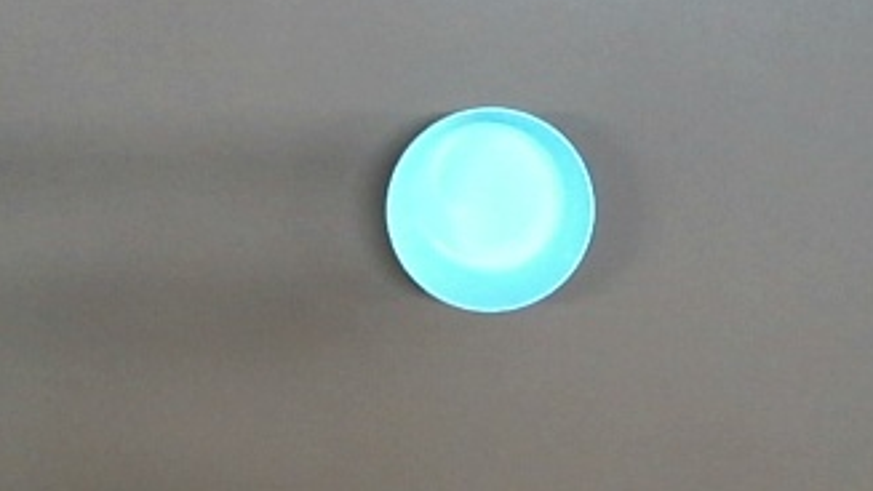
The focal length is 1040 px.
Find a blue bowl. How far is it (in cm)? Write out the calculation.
Position in the image: (492, 206)
Edge pixels: (388, 209), (594, 209)
Size in the image = 594 - 388 = 206 px
True size ≈ 12.2 cm
Depth = focal length * true size / size in the image = 1040 * 12.2 / 206 = 61.6 cm
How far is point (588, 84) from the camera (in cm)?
62.4
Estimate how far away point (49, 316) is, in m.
0.66
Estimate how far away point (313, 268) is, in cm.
64.8
